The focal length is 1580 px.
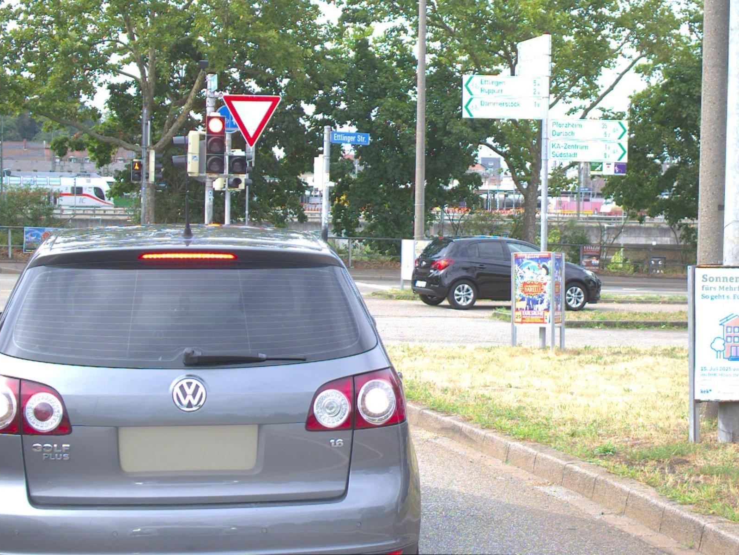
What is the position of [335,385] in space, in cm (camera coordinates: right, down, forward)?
(-12, 37, 550)

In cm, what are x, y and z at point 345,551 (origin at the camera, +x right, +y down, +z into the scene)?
(-8, 92, 540)

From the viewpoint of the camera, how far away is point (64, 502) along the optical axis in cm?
534

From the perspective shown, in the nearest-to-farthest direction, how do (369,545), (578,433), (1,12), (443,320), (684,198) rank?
(369,545) < (578,433) < (443,320) < (1,12) < (684,198)

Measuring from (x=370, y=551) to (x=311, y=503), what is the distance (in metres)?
0.26

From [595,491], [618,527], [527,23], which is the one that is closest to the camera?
[618,527]

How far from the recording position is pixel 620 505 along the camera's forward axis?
8.77 m

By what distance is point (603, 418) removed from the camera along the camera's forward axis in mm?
11940

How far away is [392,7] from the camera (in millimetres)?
45340

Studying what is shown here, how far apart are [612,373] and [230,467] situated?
1125cm

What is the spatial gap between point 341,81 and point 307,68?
6.19 feet

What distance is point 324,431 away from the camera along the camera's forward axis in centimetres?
544

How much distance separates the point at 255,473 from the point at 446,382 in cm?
937

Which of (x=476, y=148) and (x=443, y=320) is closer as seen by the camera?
(x=443, y=320)

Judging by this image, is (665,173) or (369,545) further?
(665,173)

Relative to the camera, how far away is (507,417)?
39.2 feet

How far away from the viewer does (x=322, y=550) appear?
539cm

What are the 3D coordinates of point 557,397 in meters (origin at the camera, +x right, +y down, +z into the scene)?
(1.61, 1.02, 13.53)

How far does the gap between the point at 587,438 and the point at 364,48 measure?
40069 mm

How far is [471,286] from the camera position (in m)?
31.7

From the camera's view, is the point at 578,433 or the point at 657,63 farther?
the point at 657,63

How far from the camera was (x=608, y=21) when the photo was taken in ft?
151

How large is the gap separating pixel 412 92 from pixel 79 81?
9.64 metres
